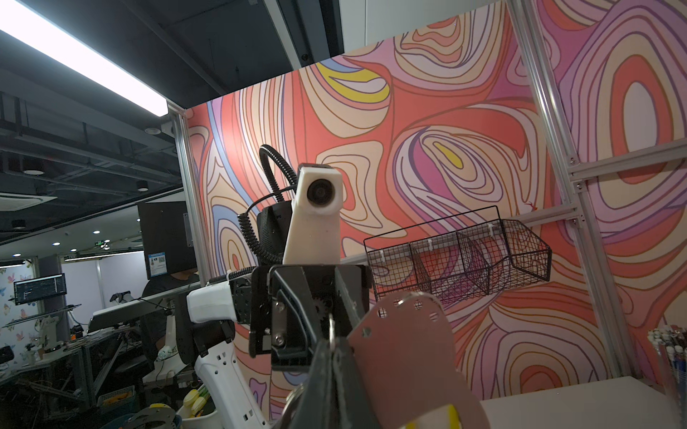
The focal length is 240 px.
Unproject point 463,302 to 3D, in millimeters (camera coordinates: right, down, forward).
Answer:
(366, 227, 651)

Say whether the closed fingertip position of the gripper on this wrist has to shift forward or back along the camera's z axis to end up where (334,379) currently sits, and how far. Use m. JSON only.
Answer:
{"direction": "back", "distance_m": 0.021}

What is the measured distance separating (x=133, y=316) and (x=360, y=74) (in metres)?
1.009

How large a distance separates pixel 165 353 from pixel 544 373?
144.8 cm

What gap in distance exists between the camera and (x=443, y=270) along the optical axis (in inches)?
25.61

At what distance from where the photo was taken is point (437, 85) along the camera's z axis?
2.260 feet

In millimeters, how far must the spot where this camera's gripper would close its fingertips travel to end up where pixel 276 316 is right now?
87

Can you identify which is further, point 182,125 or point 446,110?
point 182,125

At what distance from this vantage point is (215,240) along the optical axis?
0.755 meters

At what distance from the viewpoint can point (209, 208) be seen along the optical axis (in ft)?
2.506

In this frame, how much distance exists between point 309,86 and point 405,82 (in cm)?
28.7

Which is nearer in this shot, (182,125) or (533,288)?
(533,288)

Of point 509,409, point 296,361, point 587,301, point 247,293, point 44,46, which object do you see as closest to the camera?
point 296,361

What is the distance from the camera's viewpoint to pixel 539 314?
24.58 inches

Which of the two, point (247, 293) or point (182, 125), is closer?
point (247, 293)

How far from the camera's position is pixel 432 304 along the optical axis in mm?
98

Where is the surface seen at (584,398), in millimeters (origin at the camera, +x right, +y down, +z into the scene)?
(559, 377, 525)

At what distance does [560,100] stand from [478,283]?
490mm

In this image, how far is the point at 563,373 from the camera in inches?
23.97

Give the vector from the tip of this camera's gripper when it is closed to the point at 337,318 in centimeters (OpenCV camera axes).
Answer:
(0.7, 2.4, 8.8)

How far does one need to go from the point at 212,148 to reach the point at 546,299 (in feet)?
3.398

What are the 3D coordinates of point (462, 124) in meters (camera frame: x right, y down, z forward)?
(0.374, -0.237, 0.675)

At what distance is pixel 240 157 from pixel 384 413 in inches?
30.30

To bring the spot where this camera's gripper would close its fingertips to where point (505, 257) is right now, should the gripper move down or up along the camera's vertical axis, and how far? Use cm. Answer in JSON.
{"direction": "down", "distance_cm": 5.2}

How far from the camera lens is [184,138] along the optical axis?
0.769 metres

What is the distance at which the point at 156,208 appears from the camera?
792mm

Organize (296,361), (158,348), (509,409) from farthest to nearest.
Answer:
1. (158,348)
2. (509,409)
3. (296,361)
